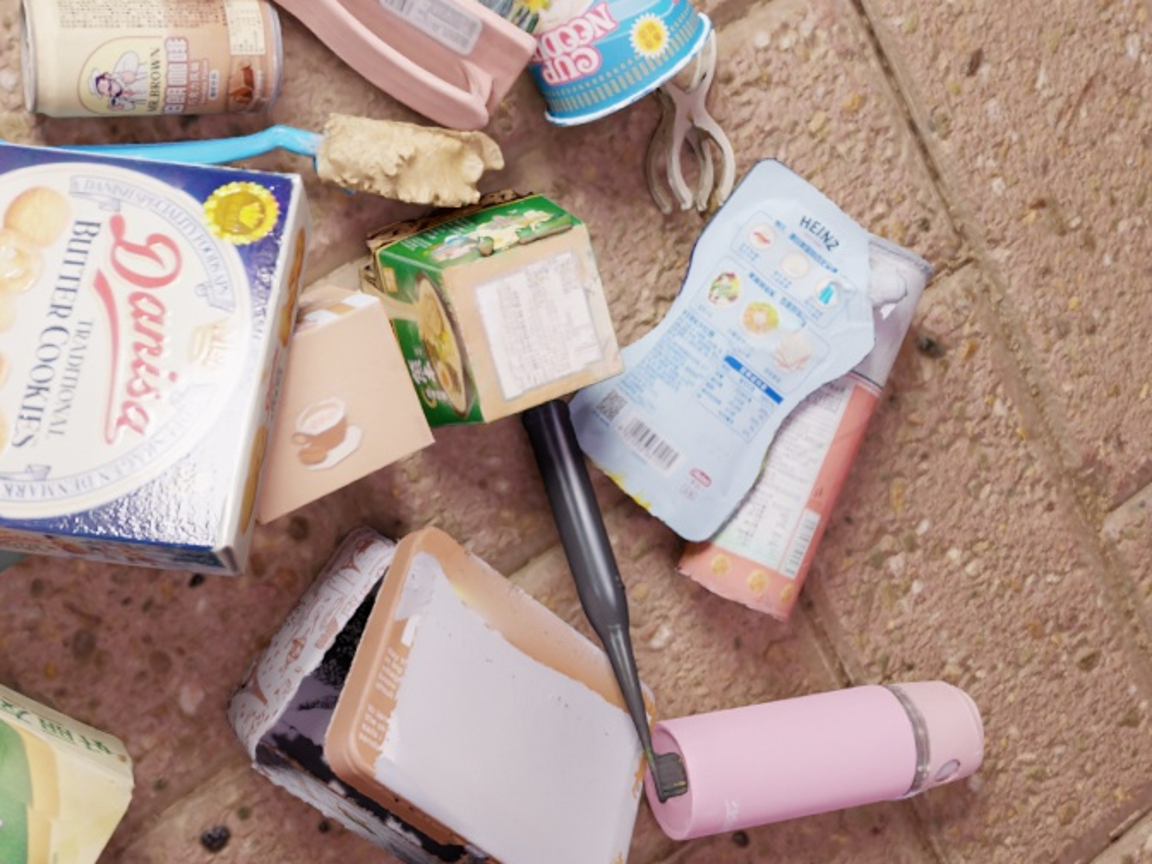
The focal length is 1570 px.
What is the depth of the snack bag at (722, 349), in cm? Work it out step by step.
Edge pixels: (846, 213), (627, 495)
Real span parallel to the image plane ≈ 19.2 cm
Span in the image = √((846 - 627)² + (495 - 213)²) = 357 px
Distance = focal length × real span / span in the image = 1570 × 19.2 / 357 = 84.4 cm
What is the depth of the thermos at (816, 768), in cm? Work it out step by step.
Edge pixels: (646, 792), (983, 727)
Real span parallel to the image plane ≈ 20.0 cm
Span in the image = √((983 - 646)² + (792 - 727)²) = 343 px
Distance = focal length × real span / span in the image = 1570 × 20.0 / 343 = 91.5 cm
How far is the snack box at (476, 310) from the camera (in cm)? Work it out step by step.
Edge pixels: (396, 337), (600, 274)
Real span parallel to the image plane ≈ 10.8 cm
Span in the image = √((600 - 396)² + (337 - 274)²) = 214 px
Distance = focal length × real span / span in the image = 1570 × 10.8 / 214 = 79.2 cm
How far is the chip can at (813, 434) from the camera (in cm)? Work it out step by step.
Edge pixels: (907, 248), (730, 602)
Real span parallel to the image plane ≈ 22.2 cm
Span in the image = √((907 - 730)² + (602 - 248)²) = 396 px
Distance = focal length × real span / span in the image = 1570 × 22.2 / 396 = 88.0 cm
